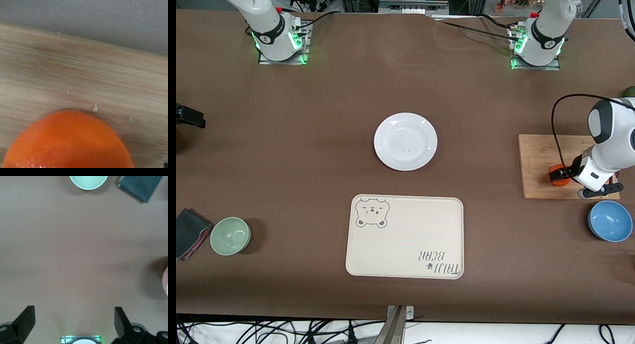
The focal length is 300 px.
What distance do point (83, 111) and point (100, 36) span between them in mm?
50

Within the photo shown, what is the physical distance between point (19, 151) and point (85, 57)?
2.64 inches

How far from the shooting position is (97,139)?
0.161 meters

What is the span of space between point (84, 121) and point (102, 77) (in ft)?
0.112

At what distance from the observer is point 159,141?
202 mm

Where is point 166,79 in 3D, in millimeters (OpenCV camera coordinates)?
(53, -3, 191)

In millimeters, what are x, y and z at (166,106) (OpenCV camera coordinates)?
(53, 15, 196)

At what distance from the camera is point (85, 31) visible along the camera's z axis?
196 mm

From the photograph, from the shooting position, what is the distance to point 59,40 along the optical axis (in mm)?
186

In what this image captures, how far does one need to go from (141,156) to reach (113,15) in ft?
0.311

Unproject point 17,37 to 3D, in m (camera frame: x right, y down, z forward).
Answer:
(-0.041, -0.029, 0.185)

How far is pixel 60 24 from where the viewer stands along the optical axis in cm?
19.5

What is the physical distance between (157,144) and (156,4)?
0.092m

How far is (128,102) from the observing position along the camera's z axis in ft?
0.640

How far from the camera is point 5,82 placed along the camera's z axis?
0.192 metres

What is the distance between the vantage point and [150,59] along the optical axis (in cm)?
18.9

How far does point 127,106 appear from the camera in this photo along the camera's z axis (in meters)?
0.196
